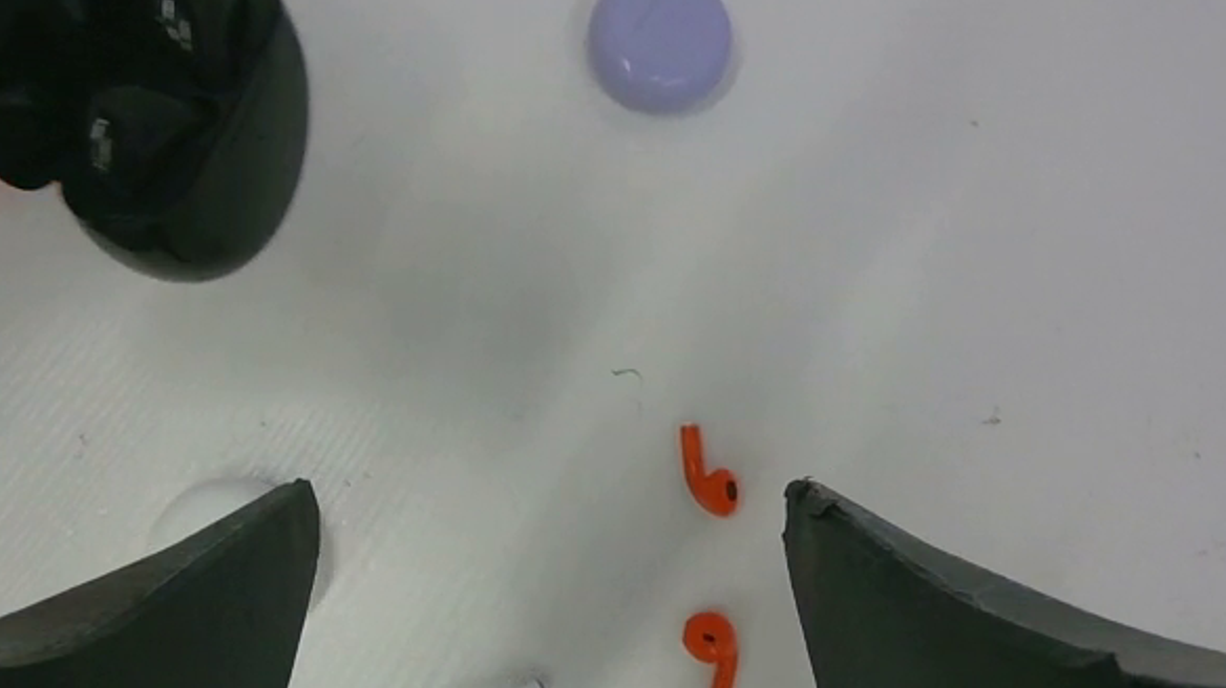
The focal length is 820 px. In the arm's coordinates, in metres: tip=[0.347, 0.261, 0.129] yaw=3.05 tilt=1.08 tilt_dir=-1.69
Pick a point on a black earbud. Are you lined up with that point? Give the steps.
Black earbud: at (198, 3)
Spot straight below the gripper: (540, 526)
Error right in the picture: about -0.051 m
Error up in the picture: about 0.067 m
Picture right, in the arm's axes = (cos(yaw), sin(yaw)) = (cos(3.05), sin(3.05)) = (-0.996, 0.091)
Picture up, in the arm's axes = (-sin(yaw), cos(yaw)) = (-0.091, -0.996)
Move = error right * picture right + error up * picture up = -0.051 * (-0.996, 0.091) + 0.067 * (-0.091, -0.996) = (0.045, -0.071) m
New position = tip + move = (0.347, 0.261) + (0.045, -0.071) = (0.392, 0.190) m
Length of the move = sqrt(0.045^2 + (-0.071)^2) = 0.084 m
Lined up (within 0.02 m)? 0.084 >= 0.02, so no
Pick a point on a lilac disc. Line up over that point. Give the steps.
Lilac disc: at (660, 30)
Spot straight below the gripper: (540, 526)
Error right in the picture: about 0.040 m
Error up in the picture: about 0.162 m
Picture right, in the arm's axes = (cos(yaw), sin(yaw)) = (cos(3.05), sin(3.05)) = (-0.996, 0.091)
Picture up, in the arm's axes = (-sin(yaw), cos(yaw)) = (-0.091, -0.996)
Move = error right * picture right + error up * picture up = 0.040 * (-0.996, 0.091) + 0.162 * (-0.091, -0.996) = (-0.055, -0.158) m
New position = tip + move = (0.347, 0.261) + (-0.055, -0.158) = (0.292, 0.103) m
Length of the move = sqrt((-0.055)^2 + (-0.158)^2) = 0.167 m
Lined up before moving (within 0.02 m)? 0.167 >= 0.02, so no
